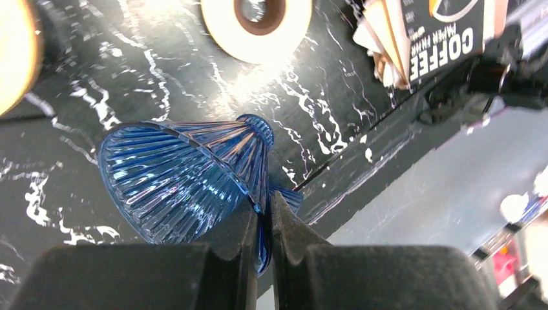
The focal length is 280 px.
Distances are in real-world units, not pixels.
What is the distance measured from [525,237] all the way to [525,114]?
0.369 meters

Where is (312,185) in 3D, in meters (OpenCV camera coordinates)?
(0.069, 0.044, 0.442)

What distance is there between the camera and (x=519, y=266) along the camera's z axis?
771 millimetres

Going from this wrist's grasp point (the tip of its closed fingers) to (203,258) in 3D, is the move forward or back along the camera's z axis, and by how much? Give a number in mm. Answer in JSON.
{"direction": "back", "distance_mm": 114}

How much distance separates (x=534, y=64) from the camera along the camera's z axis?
0.356 metres

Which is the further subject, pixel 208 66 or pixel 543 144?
pixel 543 144

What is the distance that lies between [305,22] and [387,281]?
1.091 ft

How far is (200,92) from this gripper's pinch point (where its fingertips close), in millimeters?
219

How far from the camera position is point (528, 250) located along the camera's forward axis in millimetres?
755

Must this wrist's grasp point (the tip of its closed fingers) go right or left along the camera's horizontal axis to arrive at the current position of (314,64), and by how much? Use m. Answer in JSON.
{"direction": "right", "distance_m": 0.062}

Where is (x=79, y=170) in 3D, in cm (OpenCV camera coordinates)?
(-21.7, 1.5, 31.7)

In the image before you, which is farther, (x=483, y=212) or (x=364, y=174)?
(x=483, y=212)

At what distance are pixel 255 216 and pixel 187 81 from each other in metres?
0.261

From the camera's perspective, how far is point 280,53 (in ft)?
1.049

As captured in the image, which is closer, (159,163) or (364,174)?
(159,163)

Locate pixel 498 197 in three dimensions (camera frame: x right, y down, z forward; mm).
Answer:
(534, 92, 642)

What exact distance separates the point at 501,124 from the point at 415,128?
22.5 centimetres

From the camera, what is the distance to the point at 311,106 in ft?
1.272

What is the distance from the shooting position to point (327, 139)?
416mm

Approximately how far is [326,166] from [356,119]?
8.6cm

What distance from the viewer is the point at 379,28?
33.6 cm

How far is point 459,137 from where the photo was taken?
1.696 feet

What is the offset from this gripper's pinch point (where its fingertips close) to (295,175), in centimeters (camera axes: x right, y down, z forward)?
(4.1, 0.9, 27.2)

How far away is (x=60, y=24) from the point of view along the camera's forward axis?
264mm

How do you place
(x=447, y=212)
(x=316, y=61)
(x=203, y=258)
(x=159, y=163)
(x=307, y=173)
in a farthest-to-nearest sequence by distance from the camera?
1. (x=447, y=212)
2. (x=307, y=173)
3. (x=316, y=61)
4. (x=159, y=163)
5. (x=203, y=258)

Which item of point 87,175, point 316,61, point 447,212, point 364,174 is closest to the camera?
point 87,175

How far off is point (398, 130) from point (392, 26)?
185mm
